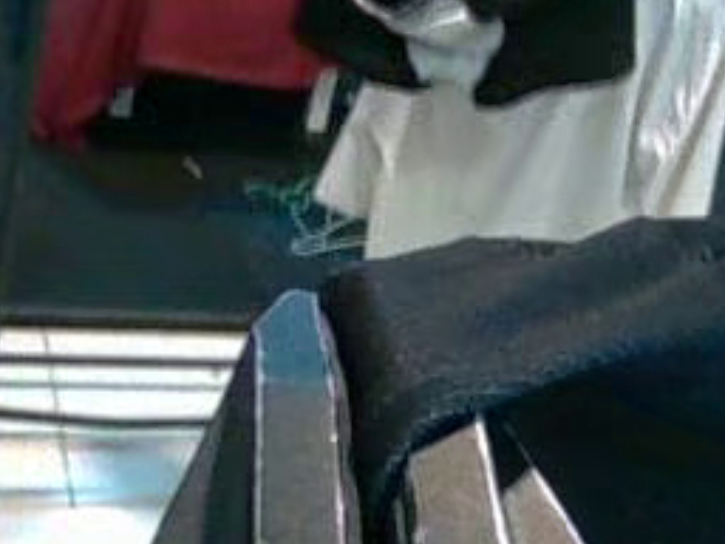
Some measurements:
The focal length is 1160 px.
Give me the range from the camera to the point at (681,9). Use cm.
118.3
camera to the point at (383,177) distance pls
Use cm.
138.0
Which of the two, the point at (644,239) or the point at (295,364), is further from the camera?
point at (644,239)
